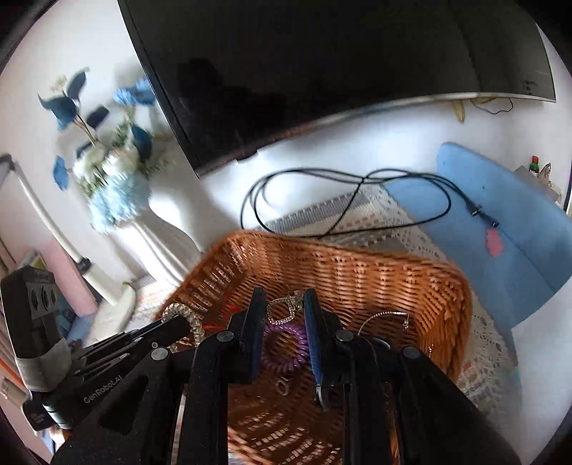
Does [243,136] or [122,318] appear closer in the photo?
[243,136]

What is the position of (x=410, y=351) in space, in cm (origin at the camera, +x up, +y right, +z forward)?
(-4.4, 4.8, 6.6)

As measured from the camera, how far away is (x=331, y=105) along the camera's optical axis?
204 millimetres

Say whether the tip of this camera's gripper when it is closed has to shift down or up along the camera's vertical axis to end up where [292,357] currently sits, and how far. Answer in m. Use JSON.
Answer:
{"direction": "down", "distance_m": 0.070}

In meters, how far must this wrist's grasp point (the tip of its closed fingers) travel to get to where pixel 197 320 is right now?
0.088

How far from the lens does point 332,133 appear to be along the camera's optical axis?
1.060 feet

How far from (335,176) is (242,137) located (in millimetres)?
201

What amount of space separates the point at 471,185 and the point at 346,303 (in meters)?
0.266

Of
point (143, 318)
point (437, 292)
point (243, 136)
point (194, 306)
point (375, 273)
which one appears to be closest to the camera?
point (437, 292)

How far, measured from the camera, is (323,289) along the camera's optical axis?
23.3cm

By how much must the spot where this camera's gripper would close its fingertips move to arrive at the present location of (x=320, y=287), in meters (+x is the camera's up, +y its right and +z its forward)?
(-0.017, 0.037, 0.106)

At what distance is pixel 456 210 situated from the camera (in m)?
0.258

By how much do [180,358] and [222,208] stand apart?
337 mm

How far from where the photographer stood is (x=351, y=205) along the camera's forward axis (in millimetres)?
351

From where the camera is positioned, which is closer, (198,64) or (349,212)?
(198,64)

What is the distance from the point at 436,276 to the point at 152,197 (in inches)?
16.97

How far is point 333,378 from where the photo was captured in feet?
0.214

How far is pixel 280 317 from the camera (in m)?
0.220

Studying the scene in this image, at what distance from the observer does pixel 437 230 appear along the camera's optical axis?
248 mm

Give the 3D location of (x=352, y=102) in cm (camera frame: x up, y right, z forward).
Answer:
(14.9, 7.4, 20.2)

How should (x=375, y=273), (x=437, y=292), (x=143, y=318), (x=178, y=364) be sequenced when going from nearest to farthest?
(x=178, y=364)
(x=437, y=292)
(x=375, y=273)
(x=143, y=318)

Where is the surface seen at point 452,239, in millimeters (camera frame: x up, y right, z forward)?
(-2, 217, 227)

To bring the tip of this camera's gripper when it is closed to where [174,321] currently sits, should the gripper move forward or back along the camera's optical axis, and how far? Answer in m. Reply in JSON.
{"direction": "forward", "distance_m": 0.023}

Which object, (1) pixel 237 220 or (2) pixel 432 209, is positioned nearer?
(2) pixel 432 209

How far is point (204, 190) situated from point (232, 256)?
0.469ft

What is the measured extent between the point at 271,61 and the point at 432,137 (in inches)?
13.32

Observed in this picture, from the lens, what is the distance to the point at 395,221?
0.288 meters
